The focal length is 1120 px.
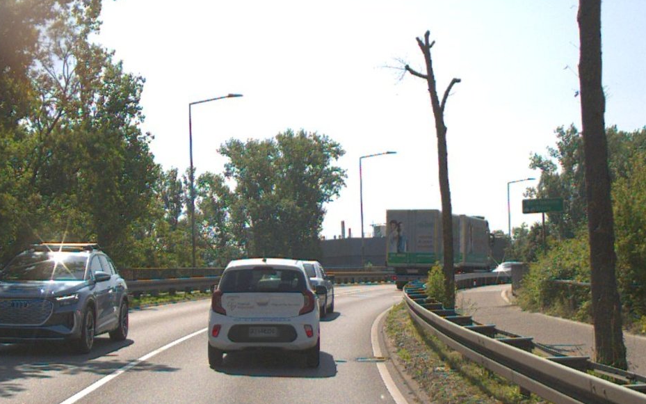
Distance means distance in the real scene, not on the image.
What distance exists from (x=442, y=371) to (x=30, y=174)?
2852 cm

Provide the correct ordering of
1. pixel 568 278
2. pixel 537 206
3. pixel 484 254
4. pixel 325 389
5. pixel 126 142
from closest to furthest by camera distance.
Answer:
pixel 325 389 < pixel 568 278 < pixel 537 206 < pixel 126 142 < pixel 484 254

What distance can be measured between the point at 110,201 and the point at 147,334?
18.5 metres

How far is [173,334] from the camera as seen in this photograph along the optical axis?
21638mm

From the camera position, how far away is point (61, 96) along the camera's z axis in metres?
39.0

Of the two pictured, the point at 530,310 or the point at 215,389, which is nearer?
the point at 215,389

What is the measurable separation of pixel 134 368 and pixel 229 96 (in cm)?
3788

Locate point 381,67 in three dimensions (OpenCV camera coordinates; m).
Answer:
(1.12, -2.48, 22.05)

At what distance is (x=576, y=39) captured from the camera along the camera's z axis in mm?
10253

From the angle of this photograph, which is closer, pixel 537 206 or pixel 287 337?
pixel 287 337

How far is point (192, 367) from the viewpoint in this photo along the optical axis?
50.4 ft

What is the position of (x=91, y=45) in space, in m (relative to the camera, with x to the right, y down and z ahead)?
(-8.10, -5.23, 39.08)

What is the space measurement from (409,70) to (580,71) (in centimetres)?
1180

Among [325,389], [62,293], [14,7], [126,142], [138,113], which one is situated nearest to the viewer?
[325,389]

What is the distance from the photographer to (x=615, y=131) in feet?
33.8

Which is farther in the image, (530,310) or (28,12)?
(530,310)

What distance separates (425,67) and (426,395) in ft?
36.1

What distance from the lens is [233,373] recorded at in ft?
48.6

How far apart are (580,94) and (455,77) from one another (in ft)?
38.4

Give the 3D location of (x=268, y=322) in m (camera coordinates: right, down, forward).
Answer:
(-0.74, 1.56, 15.14)

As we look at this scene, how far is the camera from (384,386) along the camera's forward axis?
13.3m

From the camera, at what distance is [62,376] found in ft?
46.2

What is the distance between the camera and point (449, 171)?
2176 cm
